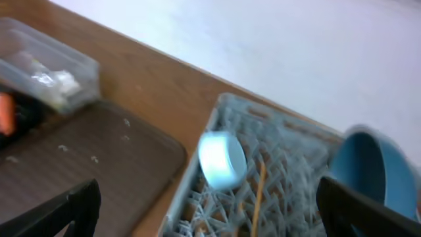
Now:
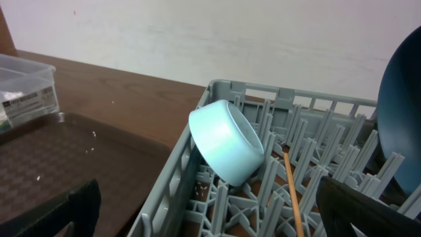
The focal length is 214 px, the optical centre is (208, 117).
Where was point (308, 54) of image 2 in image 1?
[309, 76]
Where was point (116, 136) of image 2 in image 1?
[143, 127]
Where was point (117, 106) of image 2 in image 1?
[143, 93]
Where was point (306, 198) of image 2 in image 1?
[265, 203]
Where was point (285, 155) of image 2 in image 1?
[263, 165]
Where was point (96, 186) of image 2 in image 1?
on the gripper
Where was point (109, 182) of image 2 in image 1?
[141, 168]
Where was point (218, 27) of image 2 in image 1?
[238, 32]
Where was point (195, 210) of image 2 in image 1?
[193, 198]
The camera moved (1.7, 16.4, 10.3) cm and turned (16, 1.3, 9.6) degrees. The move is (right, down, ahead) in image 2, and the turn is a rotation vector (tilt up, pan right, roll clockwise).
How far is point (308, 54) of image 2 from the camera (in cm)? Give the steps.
In image 1: (309, 76)
Lens distortion: small
Without the rotation = (309, 76) rotated by (-16, -1.3, -9.6) degrees = (298, 121)
Disparity in y = 121 - 54 = 67 px
Pixels from centre = 121 - 117 = 4 px
Depth = (focal length * move down - pixels from centre * move ahead) / disparity = (214 * 16.4 - 4 * 10.3) / 67 = (3509.6 - 41.2) / 67 = 3468.4 / 67 = 51.8 cm
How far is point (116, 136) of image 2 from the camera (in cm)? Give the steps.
In image 1: (143, 127)
Lens distortion: small
Without the rotation = (143, 127) rotated by (-16, -1.3, -9.6) degrees = (141, 202)
Disparity in y = 202 - 136 = 66 px
Pixels from centre = 202 - 117 = 85 px
Depth = (focal length * move down - pixels from centre * move ahead) / disparity = (214 * 16.4 - 85 * 10.3) / 66 = (3509.6 - 875.5) / 66 = 2634.1 / 66 = 39.9 cm
